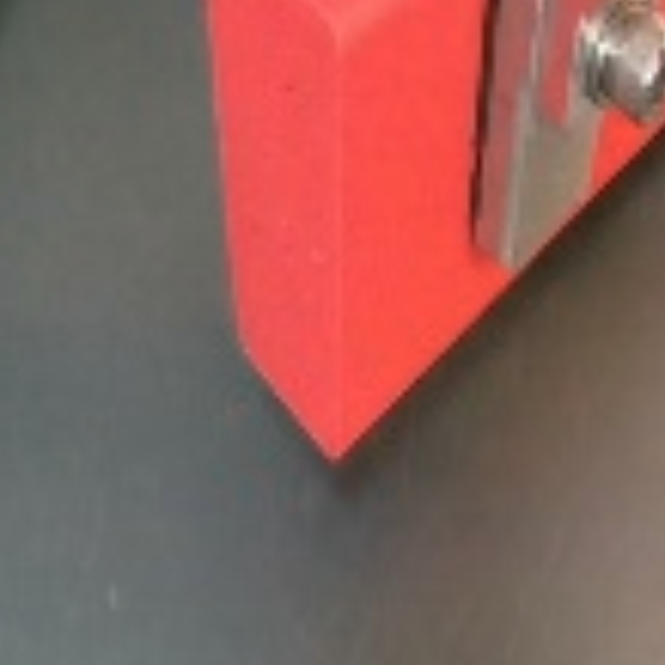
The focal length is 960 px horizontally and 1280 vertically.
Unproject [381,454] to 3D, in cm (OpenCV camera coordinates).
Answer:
(0.9, 1.6, 16.7)

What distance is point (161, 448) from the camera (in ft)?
0.556

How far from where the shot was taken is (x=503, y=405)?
0.170 metres

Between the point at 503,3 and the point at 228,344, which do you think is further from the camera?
the point at 228,344

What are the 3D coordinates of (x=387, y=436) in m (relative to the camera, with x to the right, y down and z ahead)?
(0.010, 0.014, 0.168)

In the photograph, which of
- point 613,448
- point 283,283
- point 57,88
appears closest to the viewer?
point 283,283

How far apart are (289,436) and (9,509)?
0.048 meters

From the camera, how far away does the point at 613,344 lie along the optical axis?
0.576 feet

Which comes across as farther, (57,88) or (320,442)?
(57,88)

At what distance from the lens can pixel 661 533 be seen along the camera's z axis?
157 millimetres

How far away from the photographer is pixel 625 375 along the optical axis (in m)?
0.172

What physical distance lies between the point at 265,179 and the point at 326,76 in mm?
23

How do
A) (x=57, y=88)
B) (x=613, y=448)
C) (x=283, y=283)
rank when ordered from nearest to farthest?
(x=283, y=283) < (x=613, y=448) < (x=57, y=88)

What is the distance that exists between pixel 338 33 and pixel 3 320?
0.102m

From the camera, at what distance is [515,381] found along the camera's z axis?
0.566 ft

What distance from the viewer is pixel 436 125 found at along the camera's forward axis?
127mm

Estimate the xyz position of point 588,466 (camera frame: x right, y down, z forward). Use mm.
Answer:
(45, 17, 163)

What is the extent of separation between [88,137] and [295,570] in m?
0.092

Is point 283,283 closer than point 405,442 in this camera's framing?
Yes

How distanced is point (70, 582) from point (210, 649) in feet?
0.083

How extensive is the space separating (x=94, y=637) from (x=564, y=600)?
0.075 metres

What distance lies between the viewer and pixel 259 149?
0.130m

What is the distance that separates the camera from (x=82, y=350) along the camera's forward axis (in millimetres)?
180
